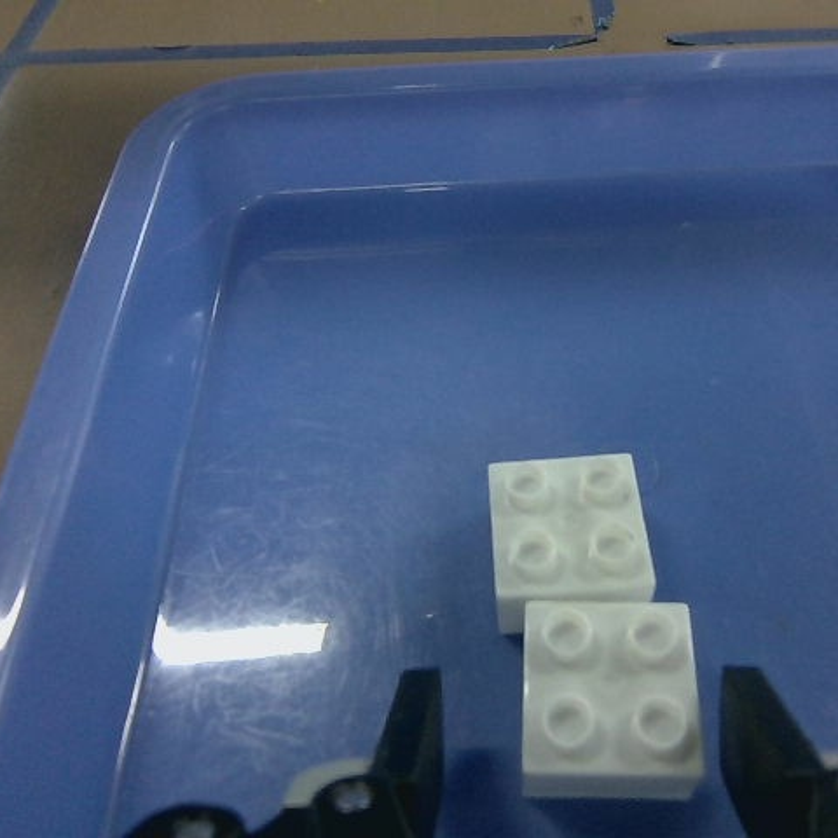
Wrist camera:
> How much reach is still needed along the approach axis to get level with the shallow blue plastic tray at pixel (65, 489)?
11 mm
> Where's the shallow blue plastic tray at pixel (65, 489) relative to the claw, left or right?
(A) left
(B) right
(A) left
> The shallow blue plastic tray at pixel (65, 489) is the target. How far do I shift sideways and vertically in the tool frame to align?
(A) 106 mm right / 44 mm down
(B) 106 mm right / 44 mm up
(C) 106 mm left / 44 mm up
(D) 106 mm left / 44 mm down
(C) 106 mm left / 44 mm up
